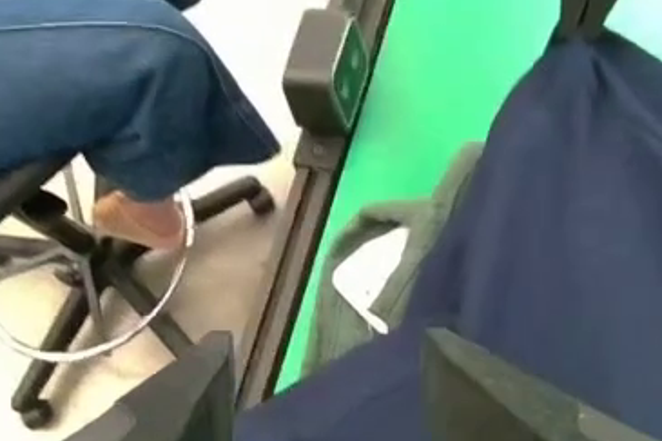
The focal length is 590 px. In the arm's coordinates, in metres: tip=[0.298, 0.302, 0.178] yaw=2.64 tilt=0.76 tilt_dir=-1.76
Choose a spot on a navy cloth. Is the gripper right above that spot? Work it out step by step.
Navy cloth: at (637, 264)
Where the gripper would land: (380, 412)
Gap right in the image ≈ 0.073 m
Gap up in the image ≈ 0.035 m
Image right, in the arm's axes = (cos(yaw), sin(yaw)) = (cos(2.64), sin(2.64)) = (-0.877, 0.481)
Image up, in the arm's axes = (-sin(yaw), cos(yaw)) = (-0.481, -0.877)
Move = gap right · image right + gap up · image up = 0.073 · (-0.877, 0.481) + 0.035 · (-0.481, -0.877) = (-0.081, 0.004) m
Target = tip + move = (0.298, 0.302) + (-0.081, 0.004) = (0.217, 0.306) m
Distance to move = √((-0.081)² + 0.004²) = 0.081 m
Lined up (within 0.02 m)? 0.081 ≥ 0.02, so no
